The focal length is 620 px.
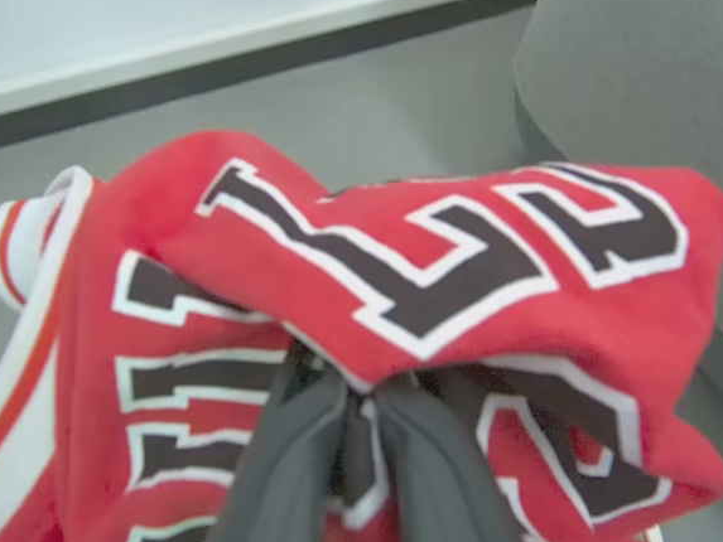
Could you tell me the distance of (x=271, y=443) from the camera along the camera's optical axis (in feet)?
0.23

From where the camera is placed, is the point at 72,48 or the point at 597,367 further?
the point at 72,48

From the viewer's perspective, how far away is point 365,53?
712 mm

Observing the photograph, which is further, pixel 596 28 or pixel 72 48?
pixel 72 48

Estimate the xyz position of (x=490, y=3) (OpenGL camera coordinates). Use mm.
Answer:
(159, 330, -749)

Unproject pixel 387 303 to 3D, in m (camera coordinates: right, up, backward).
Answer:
(0.004, -0.004, -0.081)

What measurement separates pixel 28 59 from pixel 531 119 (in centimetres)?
44.4

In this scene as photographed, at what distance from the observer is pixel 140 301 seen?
3.70 inches

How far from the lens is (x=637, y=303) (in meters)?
0.09

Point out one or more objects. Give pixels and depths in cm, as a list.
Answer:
- red jersey [424,259]: 8.6 cm

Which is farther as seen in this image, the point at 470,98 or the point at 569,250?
the point at 470,98

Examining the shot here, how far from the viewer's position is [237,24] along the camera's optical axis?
0.60 m

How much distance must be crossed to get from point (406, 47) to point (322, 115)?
0.16m

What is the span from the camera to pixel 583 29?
45.3 centimetres

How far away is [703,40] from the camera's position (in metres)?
0.38

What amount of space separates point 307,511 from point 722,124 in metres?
0.41

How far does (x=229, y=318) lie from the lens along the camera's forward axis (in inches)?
3.70

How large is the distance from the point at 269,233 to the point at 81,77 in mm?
551
